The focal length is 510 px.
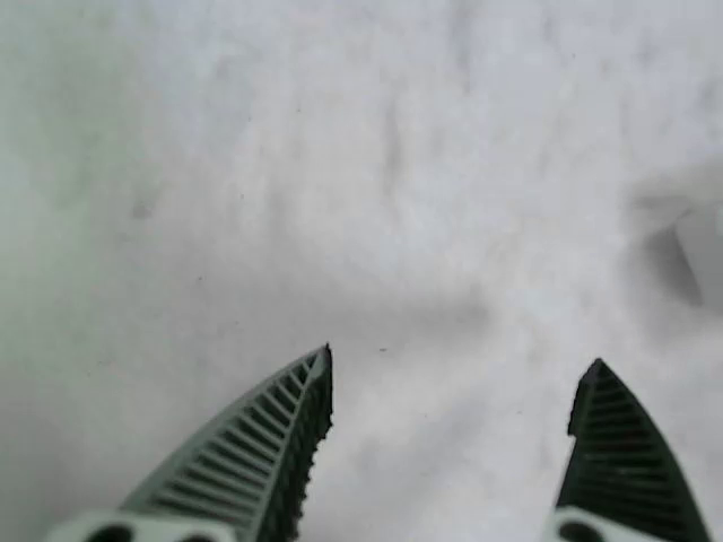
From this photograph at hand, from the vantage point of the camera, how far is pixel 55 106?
0.459 feet

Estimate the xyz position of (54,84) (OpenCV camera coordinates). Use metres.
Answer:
(-0.080, -0.049, 0.140)

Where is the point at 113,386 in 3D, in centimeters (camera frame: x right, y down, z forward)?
(-6.6, 3.4, 14.5)

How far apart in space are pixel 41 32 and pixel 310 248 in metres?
0.093

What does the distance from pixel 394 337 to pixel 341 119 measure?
0.194ft

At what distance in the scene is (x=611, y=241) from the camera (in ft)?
0.431

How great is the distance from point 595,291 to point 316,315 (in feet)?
0.239

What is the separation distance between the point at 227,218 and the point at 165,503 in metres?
0.077

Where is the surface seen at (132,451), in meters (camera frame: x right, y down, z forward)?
(-0.061, 0.053, 0.146)

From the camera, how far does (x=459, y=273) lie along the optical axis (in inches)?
5.31

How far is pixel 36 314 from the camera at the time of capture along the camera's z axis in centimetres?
14.3

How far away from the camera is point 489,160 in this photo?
0.132 metres

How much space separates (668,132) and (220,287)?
12.1 cm

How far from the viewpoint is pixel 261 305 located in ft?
0.459

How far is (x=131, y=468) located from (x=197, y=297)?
0.053 meters

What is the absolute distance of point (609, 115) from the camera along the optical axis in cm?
12.9

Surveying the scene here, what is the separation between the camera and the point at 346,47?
0.132 m

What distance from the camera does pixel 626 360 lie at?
0.134 meters
